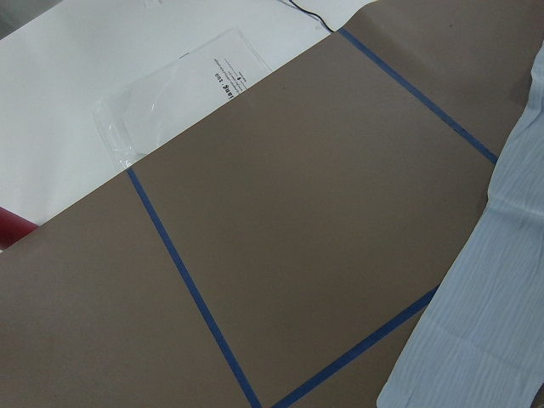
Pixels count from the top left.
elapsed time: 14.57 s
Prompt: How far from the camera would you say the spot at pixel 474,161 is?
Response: 0.497 m.

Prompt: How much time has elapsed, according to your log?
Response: 14.57 s

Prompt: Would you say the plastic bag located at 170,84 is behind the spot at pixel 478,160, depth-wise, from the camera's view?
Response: Yes.

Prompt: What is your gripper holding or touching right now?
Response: No gripper is visible, so can't tell

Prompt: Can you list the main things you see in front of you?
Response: clear plastic bag, pale cloth, brown surface with blue lines, white surface, dark cord, part of a red object

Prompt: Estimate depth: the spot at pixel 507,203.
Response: 0.465 m.

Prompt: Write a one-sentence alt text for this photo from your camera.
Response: A tilted view of a brown surface marked with blue lines, with a pale cloth on the right and a clear plastic bag on a white area at the upper left.

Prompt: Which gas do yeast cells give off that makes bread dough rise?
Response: Carbon dioxide

